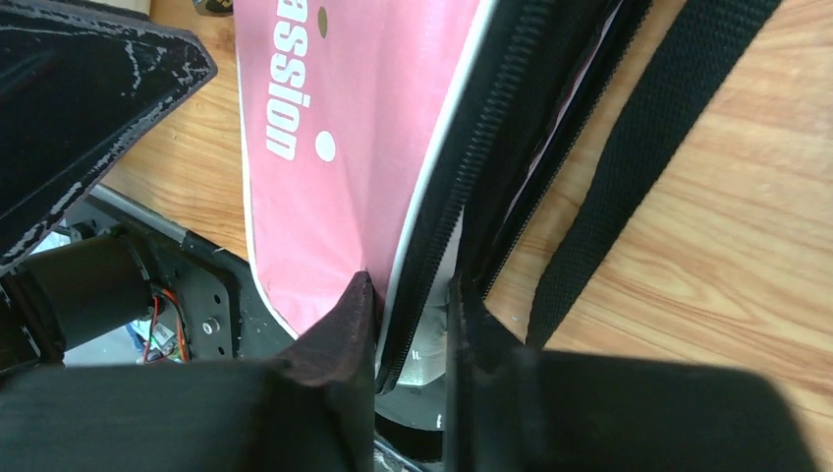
Does aligning the hand with the black strap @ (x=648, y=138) involve moving right? (Y/N)
=> Y
